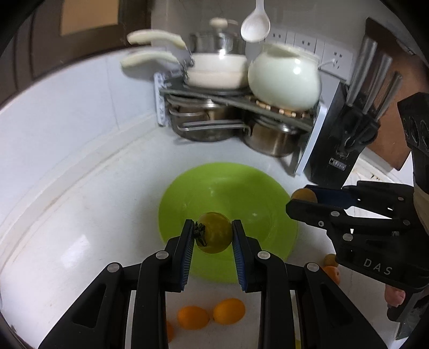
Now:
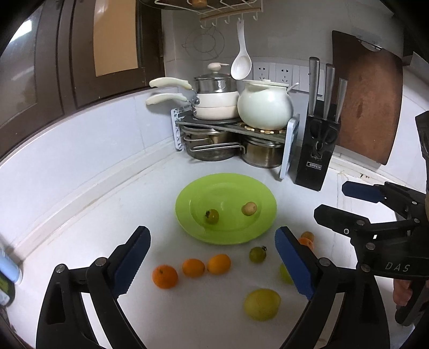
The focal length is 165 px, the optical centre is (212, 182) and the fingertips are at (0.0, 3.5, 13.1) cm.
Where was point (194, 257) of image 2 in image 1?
[193, 303]
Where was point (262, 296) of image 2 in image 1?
out of view
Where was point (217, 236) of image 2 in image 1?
[224, 268]
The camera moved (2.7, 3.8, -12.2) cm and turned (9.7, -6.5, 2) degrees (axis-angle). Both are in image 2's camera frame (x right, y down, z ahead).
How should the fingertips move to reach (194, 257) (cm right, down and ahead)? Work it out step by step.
Match in image 1: (193, 303)
Lens distortion: too large to triangulate
Estimated depth ≈ 26.5 cm
Right of the camera ≈ -3.2 cm
Down from the camera ≈ 13.1 cm
From the fingertips = (right, down, depth) - fingertips = (-3.2, 13.1, 26.5) - (0.0, 3.5, 13.1) = (-3.2, 9.6, 13.4) cm
Between the fingers? no
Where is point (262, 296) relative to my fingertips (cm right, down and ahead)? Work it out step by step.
Match in image 1: out of view, so can't triangulate
Estimated depth ≈ 16.4 cm
Right of the camera ≈ 6.3 cm
Down from the camera ≈ 14.3 cm
From the fingertips = (right, down, depth) - fingertips = (6.3, 14.3, 16.4) - (0.0, 3.5, 13.1) = (6.3, 10.8, 3.3) cm
Between the fingers? no
